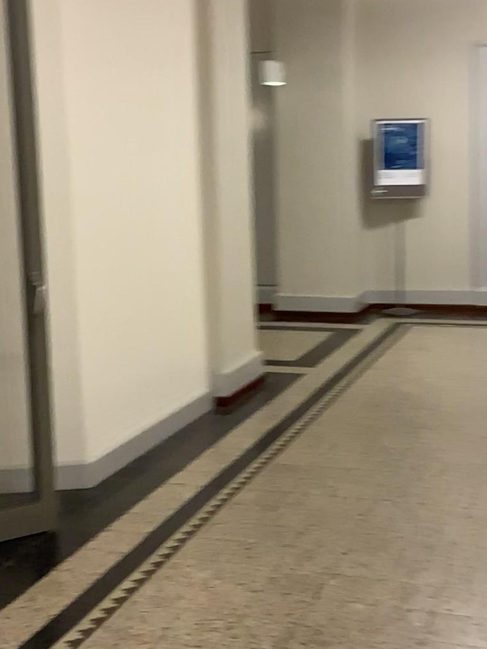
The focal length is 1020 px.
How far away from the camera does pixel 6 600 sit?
3643 millimetres

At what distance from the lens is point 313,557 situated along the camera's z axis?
3928 mm

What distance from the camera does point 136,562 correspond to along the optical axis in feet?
12.9

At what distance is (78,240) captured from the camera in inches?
186

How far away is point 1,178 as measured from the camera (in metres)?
4.56

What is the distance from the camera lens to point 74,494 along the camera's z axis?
467 centimetres

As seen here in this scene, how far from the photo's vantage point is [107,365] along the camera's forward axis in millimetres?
4988

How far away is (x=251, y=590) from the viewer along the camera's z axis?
12.0ft

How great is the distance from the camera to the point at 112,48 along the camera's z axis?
16.0ft
